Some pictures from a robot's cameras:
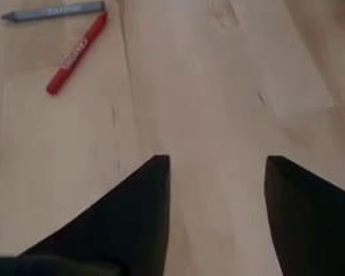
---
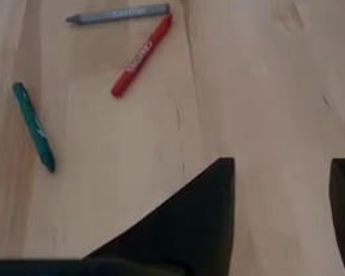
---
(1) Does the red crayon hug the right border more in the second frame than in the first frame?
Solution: Yes
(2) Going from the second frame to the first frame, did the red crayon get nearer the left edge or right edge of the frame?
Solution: Left edge
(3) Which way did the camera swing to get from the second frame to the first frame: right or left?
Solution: Right
